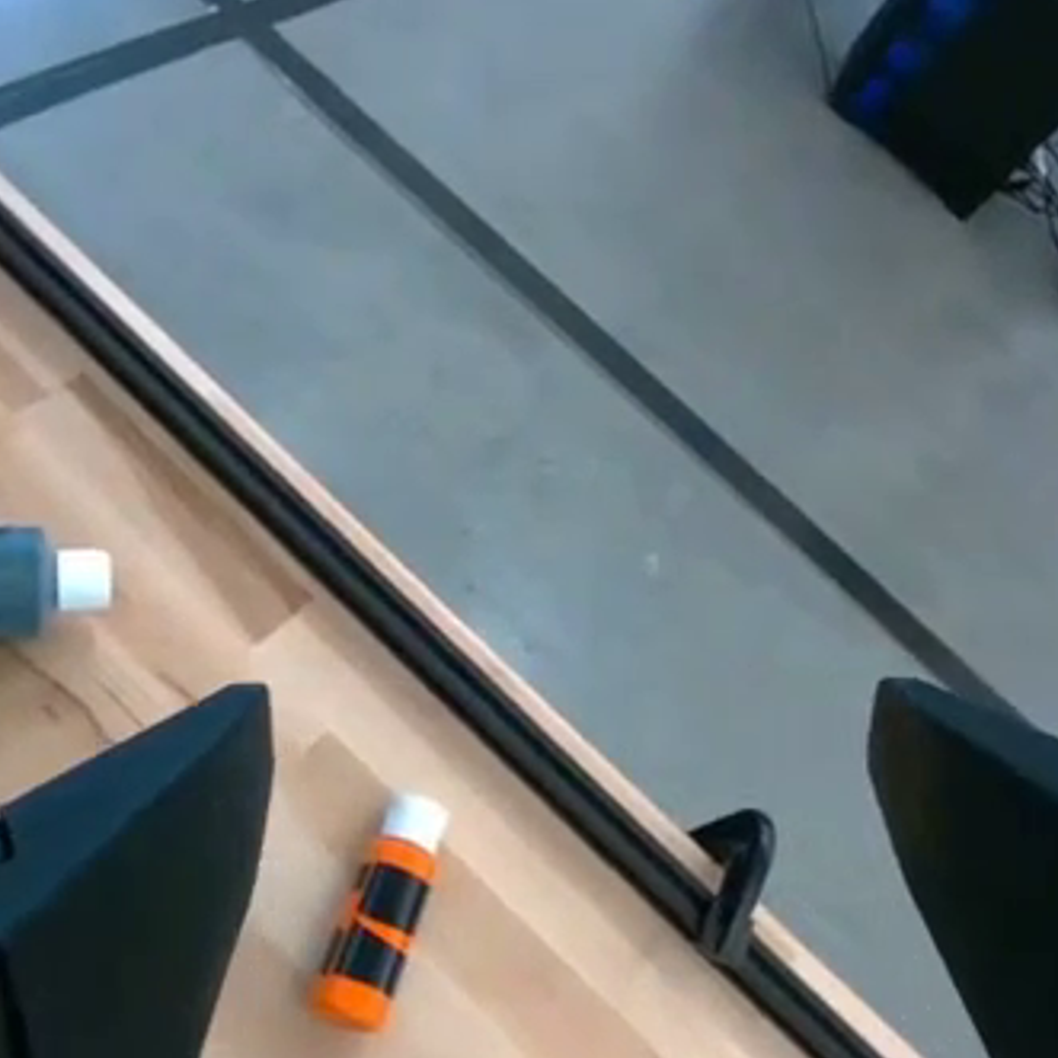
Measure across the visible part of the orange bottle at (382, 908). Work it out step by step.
Real size ≈ 10.0 cm
Endpoints: (344, 1023), (420, 796)
Apparent size = √((420 − 344)² + (1023 − 796)²) = 239 px
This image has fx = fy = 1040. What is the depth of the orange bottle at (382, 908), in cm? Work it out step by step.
Distance = focal length × real size ÷ apparent size = 1040 × 10.0 ÷ 239 = 43.5 cm
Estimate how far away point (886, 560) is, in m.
1.93
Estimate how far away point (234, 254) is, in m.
1.75
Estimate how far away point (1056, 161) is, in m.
2.67
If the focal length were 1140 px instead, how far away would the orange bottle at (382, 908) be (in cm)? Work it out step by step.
Distance = focal length × real size ÷ apparent size = 1140 × 10.0 ÷ 239 = 47.7 cm
